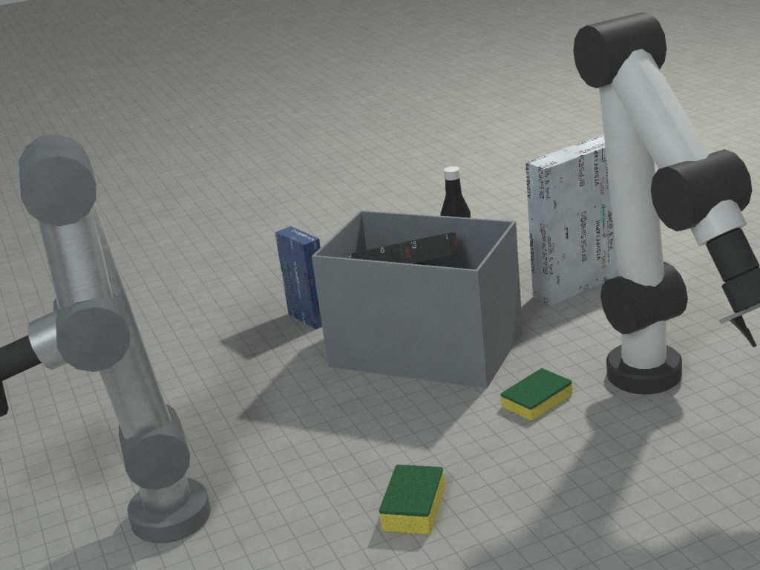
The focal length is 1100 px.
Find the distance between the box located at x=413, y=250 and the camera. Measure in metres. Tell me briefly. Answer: 1.9 m.
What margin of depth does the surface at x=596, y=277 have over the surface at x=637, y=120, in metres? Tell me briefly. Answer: The surface at x=596, y=277 is farther by 0.5 m.
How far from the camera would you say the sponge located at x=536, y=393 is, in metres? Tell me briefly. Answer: Close to 1.8 m.
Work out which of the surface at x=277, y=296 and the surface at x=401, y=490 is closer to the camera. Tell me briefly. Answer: the surface at x=401, y=490
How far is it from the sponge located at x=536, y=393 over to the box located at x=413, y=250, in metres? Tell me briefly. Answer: approx 0.3 m
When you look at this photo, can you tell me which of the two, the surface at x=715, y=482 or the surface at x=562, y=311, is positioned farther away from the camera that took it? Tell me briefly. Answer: That's the surface at x=562, y=311.
